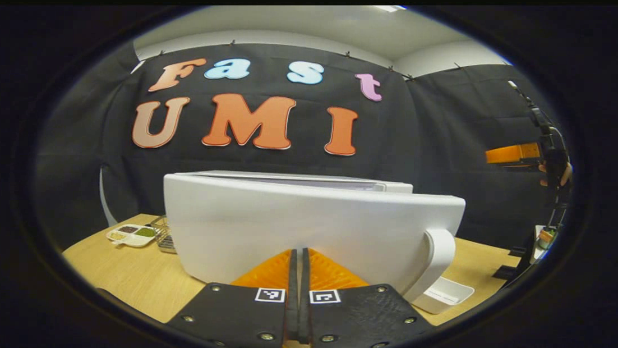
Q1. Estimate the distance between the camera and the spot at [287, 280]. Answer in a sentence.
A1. Relative to the camera, the spot at [287, 280] sits at a depth of 0.098 metres.

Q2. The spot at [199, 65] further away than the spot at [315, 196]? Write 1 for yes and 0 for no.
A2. 1

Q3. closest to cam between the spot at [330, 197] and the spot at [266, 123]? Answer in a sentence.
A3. When the spot at [330, 197] and the spot at [266, 123] are compared by distance to the camera, the closer is the spot at [330, 197].

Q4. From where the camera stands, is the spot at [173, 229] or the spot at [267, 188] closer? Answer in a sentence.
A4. For the spot at [173, 229] versus the spot at [267, 188], closer to the camera is the spot at [267, 188].

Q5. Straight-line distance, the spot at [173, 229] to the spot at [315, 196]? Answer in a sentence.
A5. The real-world distance between the spot at [173, 229] and the spot at [315, 196] is approximately 0.224 metres.

